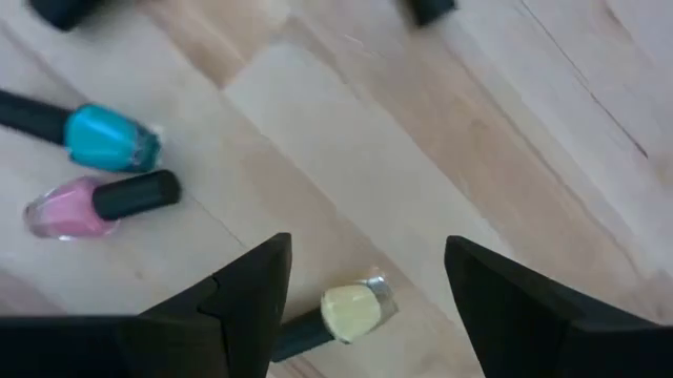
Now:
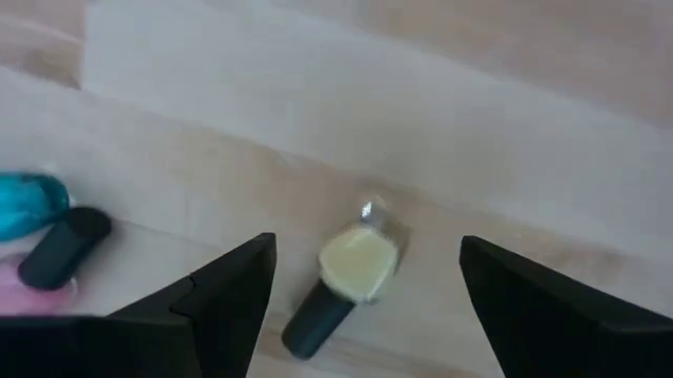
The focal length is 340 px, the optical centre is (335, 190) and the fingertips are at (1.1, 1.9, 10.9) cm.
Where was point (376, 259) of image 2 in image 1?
[365, 316]
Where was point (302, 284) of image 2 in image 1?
[298, 305]
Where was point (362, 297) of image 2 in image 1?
[340, 336]
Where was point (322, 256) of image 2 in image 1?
[329, 296]
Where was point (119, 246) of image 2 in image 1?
[175, 211]
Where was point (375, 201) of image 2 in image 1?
[379, 273]
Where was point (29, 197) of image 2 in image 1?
[138, 147]
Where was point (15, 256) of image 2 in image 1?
[92, 179]
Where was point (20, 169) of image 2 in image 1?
[135, 118]
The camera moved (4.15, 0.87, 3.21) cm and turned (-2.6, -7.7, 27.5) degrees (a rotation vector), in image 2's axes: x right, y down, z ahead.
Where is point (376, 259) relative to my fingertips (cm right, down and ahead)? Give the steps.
Match in image 1: (365, 316)
Lens distortion: small
With the camera's turn undone = (365, 316) rotated by (2.6, 7.7, -27.5) degrees = (462, 264)
Disparity in x = 462 − 376 = 86 px
Pixels from centre = 462 − 335 = 127 px
Depth = (focal length × move right − pixels from centre × move ahead) / disparity = (340 × 4.15 − 127 × 3.21) / 86 = (1411 − 407.67) / 86 = 1003.33 / 86 = 11.7 cm
Right of the camera = (x − centre x) × depth / focal length = (376 − 335) × 11.7 / 340 = 1.4 cm
Down from the camera = (y − centre y) × depth / focal length = (259 − 190) × 11.7 / 340 = 2.4 cm
From the fingertips = (right, down, depth) − fingertips = (1.4, 2.4, 11.7) − (1.1, 1.9, 10.9) = (0.3, 0.5, 0.8) cm
Is that point where the fingertips would close? yes
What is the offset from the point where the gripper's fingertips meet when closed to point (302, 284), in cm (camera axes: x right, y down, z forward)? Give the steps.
Match in image 1: (298, 305)
Lens distortion: small
With the camera's turn undone = (298, 305) rotated by (2.6, 7.7, -27.5) degrees = (395, 282)
Disparity in x = 395 − 302 = 93 px
Pixels from centre = 395 − 335 = 60 px
Depth = (focal length × move right − pixels from centre × move ahead) / disparity = (340 × 4.15 − 60 × 3.21) / 93 = (1411 − 192.6) / 93 = 1218.4 / 93 = 13.1 cm
Right of the camera = (x − centre x) × depth / focal length = (302 − 335) × 13.1 / 340 = -1.3 cm
Down from the camera = (y − centre y) × depth / focal length = (284 − 190) × 13.1 / 340 = 3.6 cm
From the fingertips = (right, down, depth) − fingertips = (-1.3, 3.6, 13.1) − (1.1, 1.9, 10.9) = (-2.4, 1.7, 2.2) cm
Is that point where the fingertips would close? no
